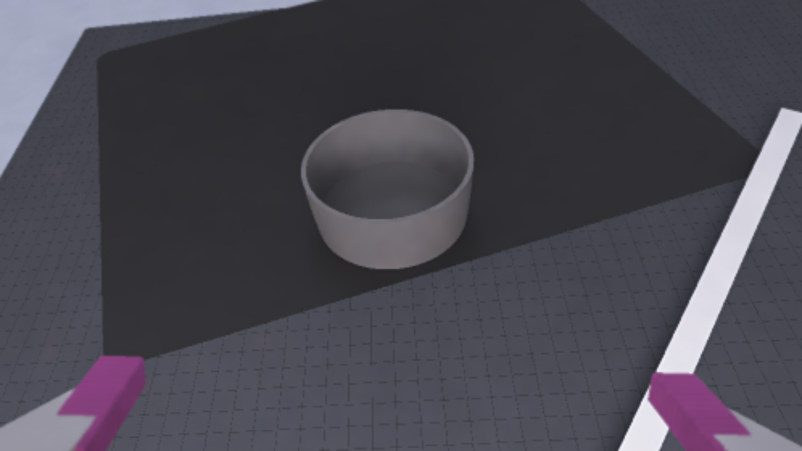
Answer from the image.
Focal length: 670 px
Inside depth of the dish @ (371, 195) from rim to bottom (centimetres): 3 centimetres
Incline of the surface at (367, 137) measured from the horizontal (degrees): 85°
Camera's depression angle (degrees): 46°
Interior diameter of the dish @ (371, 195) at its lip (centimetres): 9 centimetres
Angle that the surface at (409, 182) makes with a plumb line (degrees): 90°
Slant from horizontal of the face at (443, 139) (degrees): 86°
